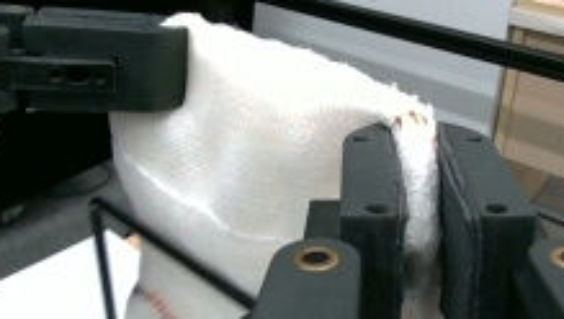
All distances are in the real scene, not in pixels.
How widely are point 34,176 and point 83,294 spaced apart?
49.25 inches

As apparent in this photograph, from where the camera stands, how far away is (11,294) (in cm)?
56.3

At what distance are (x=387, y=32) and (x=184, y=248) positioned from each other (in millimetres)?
1023

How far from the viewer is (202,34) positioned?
6.17 inches

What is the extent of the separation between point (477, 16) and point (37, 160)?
1.267 meters

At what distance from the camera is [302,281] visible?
6.5 centimetres

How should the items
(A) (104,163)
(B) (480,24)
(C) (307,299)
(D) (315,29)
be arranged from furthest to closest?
(A) (104,163) > (D) (315,29) > (B) (480,24) > (C) (307,299)

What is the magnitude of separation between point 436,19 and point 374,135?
131.3cm

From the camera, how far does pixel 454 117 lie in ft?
4.536

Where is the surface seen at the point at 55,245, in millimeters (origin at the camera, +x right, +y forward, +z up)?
(-603, 1625, -231)

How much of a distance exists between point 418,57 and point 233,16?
19.91 inches

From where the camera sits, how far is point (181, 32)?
0.153 metres

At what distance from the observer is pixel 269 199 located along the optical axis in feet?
0.428

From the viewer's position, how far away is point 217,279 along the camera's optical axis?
14.5 centimetres

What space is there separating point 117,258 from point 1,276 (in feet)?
3.511

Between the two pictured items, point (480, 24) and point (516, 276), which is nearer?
point (516, 276)

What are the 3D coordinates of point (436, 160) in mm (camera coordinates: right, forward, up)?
(28, 97, 0)

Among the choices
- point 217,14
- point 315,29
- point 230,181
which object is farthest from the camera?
point 315,29

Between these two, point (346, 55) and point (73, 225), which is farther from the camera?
point (73, 225)

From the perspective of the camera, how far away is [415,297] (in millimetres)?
93

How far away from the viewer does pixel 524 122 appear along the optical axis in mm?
1293

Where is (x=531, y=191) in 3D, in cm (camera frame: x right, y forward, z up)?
(78.8, 167.6, -10.3)

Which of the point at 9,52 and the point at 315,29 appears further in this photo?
the point at 315,29
